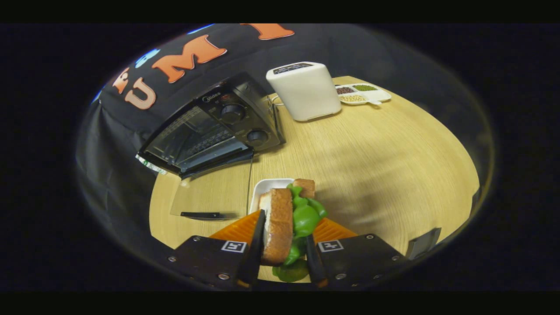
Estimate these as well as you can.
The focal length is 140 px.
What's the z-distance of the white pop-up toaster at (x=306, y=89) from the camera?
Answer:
23.6 centimetres.
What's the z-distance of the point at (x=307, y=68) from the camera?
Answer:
19.5 centimetres.
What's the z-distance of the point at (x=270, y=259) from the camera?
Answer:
7.5 centimetres.
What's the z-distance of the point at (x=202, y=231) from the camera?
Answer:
26.3 centimetres.
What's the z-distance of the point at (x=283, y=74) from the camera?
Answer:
20.8 centimetres.
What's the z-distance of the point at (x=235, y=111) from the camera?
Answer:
18.4 centimetres.
